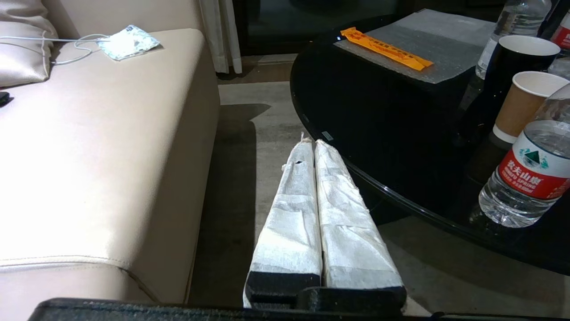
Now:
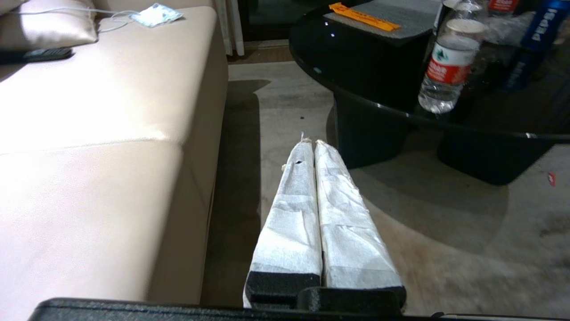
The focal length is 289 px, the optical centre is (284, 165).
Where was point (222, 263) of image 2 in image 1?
out of view
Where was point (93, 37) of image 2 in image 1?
[42, 74]
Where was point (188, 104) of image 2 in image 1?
[146, 190]
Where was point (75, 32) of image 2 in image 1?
[17, 69]
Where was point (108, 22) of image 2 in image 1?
[71, 48]
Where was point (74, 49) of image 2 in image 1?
[14, 91]
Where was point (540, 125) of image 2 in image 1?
out of view
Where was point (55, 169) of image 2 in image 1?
out of view
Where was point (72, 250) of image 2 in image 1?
out of view
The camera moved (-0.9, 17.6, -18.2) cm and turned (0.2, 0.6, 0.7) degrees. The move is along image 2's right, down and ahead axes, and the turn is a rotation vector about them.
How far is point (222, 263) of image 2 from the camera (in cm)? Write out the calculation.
Match in image 1: out of view, so can't triangulate
Estimated depth ≈ 80.7 cm
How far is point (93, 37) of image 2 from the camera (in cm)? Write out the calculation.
Match in image 1: (42, 74)
Lens distortion: small
Without the rotation = (42, 74) rotated by (-0.2, -0.6, -0.7) degrees = (36, 77)
Shift in x = 36 - 93 = -57 px
Pixels from centre = 36 - 284 = -248 px
Depth = (focal length × move right - pixels from centre × move ahead) / shift = (289 × (-0.9) - (-248) × (-18.2)) / (-57) = (-260.1 - 4513.6) / (-57) = -4773.7 / (-57) = 83.7 cm
